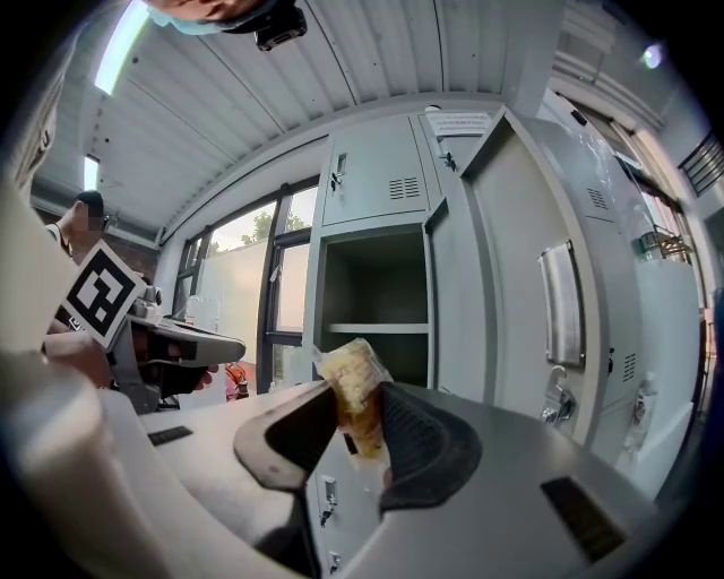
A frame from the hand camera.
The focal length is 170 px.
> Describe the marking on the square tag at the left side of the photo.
Black-and-white fiducial marker pattern
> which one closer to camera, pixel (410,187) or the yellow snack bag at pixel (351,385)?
The yellow snack bag at pixel (351,385).
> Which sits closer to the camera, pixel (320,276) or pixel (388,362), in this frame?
Pixel (320,276).
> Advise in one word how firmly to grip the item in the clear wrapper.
Gently
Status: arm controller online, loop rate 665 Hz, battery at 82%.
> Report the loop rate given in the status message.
The loop rate is 665 Hz.
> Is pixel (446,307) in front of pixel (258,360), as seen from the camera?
Yes.
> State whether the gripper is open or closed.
The gripper is closed on a packaged item.
